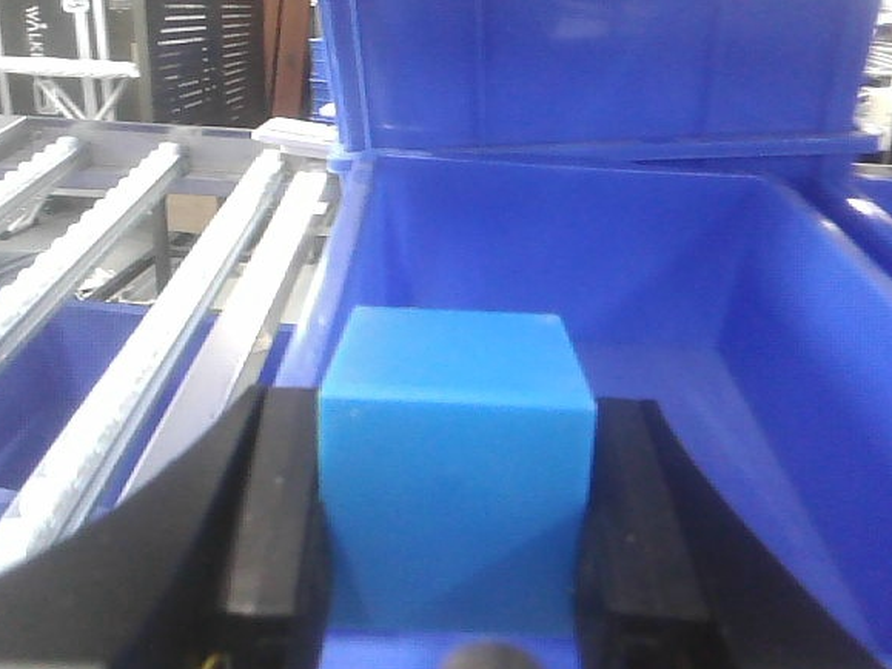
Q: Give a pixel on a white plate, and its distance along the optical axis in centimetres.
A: I don't see any white plate in this image.
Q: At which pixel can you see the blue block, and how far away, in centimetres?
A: (458, 472), 9.8cm
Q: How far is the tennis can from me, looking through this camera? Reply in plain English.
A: I can't find the tennis can in this picture.
